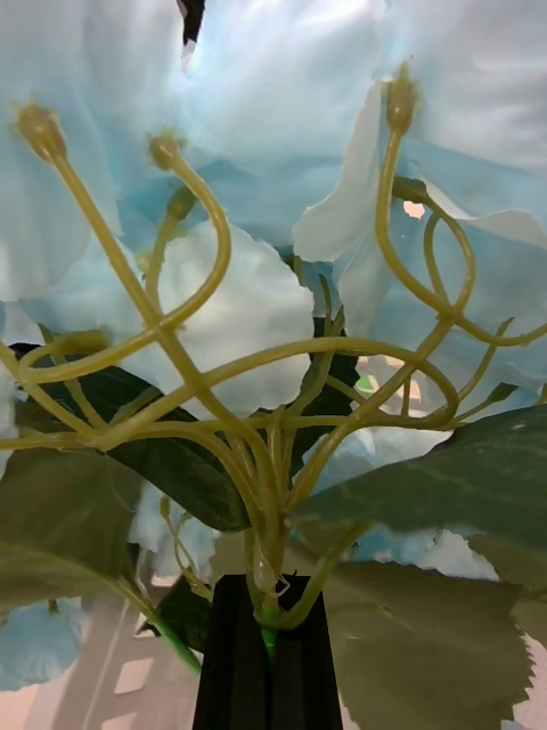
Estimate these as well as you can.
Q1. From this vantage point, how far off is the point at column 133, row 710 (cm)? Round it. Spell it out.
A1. twenty-four centimetres

